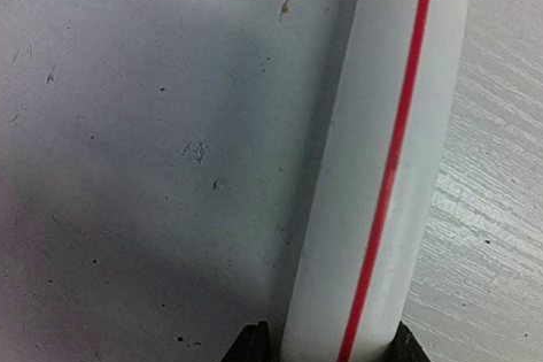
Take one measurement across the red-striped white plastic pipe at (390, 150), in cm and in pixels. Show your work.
Actual size ≈ 2.7 cm
Opposite edges: (328, 137), (438, 161)
Apparent size = √((438 - 328)² + (161 - 137)²) = 113 px
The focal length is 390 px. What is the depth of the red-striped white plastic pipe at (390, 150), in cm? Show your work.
Distance from the camera = focal length · actual size / apparent size = 390 · 2.7 / 113 = 9.3 cm
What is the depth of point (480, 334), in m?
0.095
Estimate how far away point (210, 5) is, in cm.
9.6
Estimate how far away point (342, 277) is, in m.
0.085
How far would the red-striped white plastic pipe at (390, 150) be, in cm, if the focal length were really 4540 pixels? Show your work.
Distance from the camera = focal length · actual size / apparent size = 4540 · 2.7 / 113 = 108.5 cm
